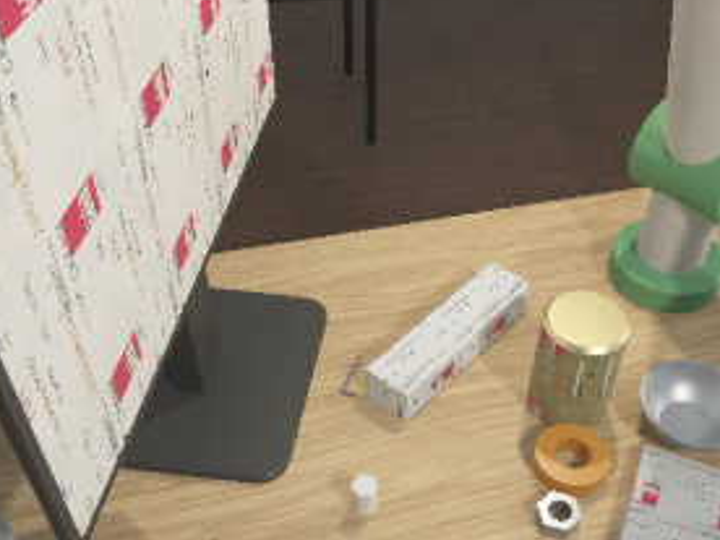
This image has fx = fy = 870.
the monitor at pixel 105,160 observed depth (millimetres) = 521
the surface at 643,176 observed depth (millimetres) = 822
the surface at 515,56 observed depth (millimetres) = 2832
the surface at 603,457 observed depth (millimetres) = 722
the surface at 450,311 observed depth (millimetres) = 829
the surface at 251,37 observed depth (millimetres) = 801
